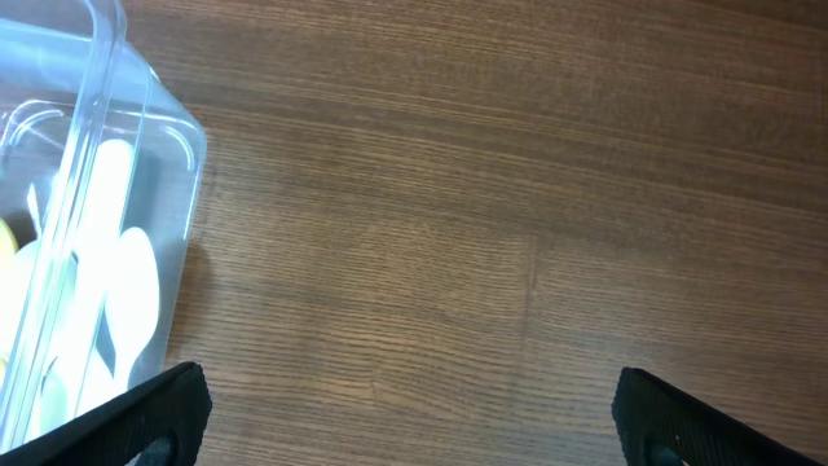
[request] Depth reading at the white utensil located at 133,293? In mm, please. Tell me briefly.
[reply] Maybe 198 millimetres.
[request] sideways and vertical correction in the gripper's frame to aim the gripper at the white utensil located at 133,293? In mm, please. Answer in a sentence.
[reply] It's 132 millimetres to the left and 38 millimetres down.
